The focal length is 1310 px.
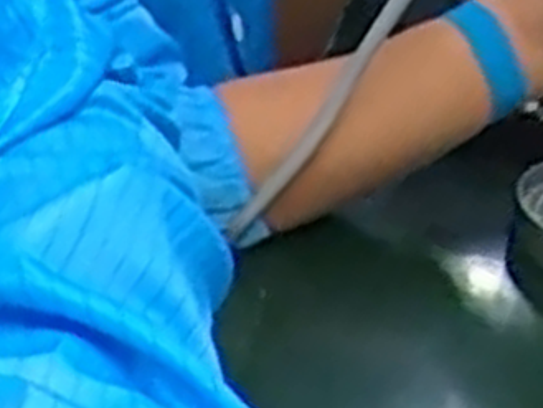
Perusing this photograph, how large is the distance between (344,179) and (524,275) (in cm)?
10.6

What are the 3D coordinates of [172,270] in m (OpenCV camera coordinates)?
(-0.021, 0.014, 0.278)

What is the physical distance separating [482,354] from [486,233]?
90 mm

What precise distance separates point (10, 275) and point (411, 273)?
0.462 metres

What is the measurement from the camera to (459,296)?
66.7 cm

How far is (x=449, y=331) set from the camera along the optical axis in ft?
2.100

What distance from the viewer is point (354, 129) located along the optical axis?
0.660m

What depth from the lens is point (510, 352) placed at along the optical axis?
629 millimetres

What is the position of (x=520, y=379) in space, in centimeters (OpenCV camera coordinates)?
(11.6, 8.2, 60.9)

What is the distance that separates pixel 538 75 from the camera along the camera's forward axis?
0.712 meters

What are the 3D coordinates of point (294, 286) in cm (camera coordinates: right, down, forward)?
(1.2, 4.2, 66.2)

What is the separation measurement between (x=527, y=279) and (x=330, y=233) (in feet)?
0.355

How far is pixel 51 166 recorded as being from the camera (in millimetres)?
283

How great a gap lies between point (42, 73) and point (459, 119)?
33.2cm

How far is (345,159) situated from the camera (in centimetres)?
67.8

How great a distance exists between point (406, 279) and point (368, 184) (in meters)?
0.054

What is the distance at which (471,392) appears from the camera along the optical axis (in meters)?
0.591

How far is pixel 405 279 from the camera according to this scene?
2.243ft
